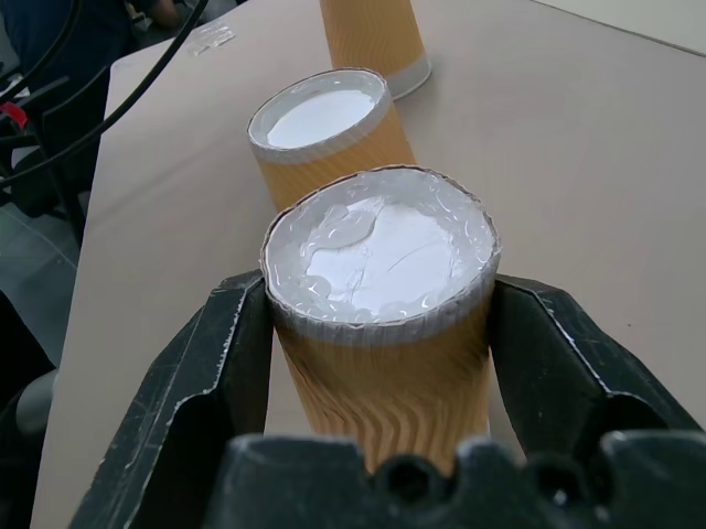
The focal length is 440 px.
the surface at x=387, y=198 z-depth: 106 mm.
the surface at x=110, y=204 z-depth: 318 mm.
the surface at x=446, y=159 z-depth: 242 mm.
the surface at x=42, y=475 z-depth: 176 mm.
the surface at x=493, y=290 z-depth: 92 mm.
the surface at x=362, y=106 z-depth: 148 mm.
